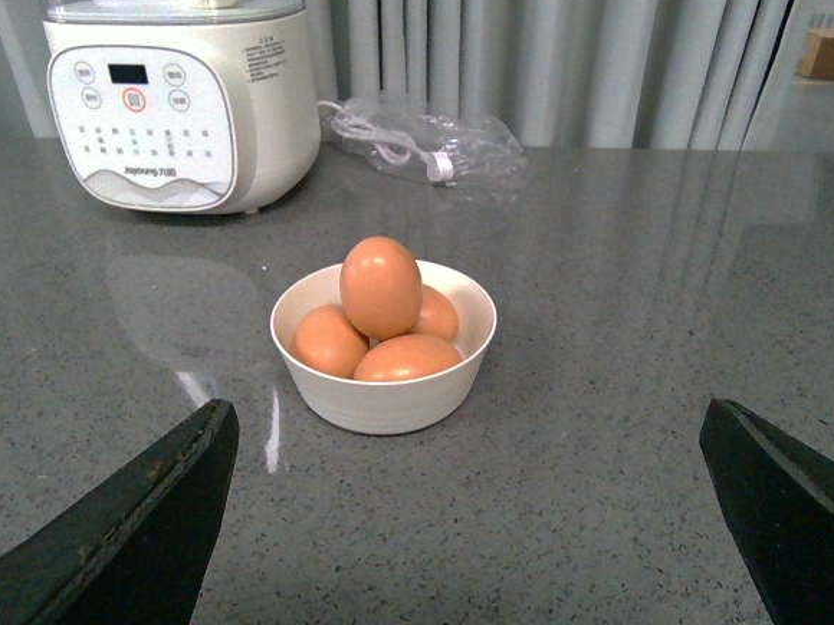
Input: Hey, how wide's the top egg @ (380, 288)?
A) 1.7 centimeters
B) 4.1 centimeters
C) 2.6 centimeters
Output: B
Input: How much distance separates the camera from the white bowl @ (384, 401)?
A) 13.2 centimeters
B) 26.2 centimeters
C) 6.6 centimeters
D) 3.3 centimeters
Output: B
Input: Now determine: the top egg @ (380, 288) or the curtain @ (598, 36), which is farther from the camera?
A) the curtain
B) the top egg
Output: A
